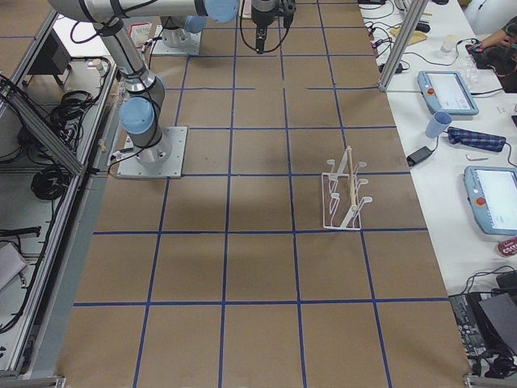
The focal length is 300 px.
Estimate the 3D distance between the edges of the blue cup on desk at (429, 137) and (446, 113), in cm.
12.1
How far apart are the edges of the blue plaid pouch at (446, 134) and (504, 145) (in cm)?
24.1
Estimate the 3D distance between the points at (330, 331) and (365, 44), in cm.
142.0
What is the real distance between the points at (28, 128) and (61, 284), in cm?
90.9
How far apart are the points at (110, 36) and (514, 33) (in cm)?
184.7
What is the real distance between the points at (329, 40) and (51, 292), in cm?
213.1
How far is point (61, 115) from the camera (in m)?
2.17
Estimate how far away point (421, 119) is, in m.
1.41
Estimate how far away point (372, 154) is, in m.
1.22
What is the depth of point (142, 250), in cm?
103.0
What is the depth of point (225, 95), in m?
1.40
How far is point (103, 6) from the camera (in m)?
0.69
